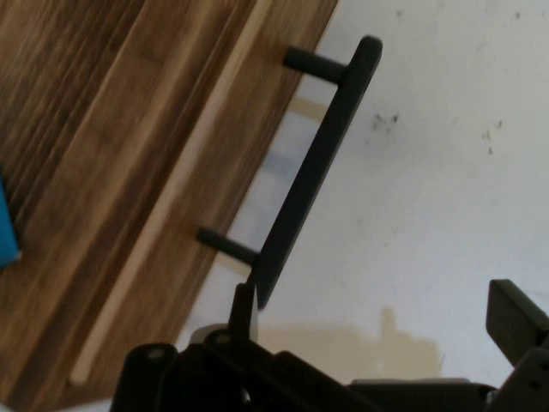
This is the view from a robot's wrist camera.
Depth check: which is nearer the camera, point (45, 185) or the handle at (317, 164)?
Point (45, 185) is closest.
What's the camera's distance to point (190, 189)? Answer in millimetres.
Looks like 287 millimetres.
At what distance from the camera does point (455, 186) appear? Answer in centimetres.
36.3 centimetres, roughly.
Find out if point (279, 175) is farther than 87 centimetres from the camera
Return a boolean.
False
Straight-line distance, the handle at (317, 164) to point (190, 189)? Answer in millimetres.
Around 78 millimetres.
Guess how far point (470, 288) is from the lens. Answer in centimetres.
Maybe 34.5 centimetres.
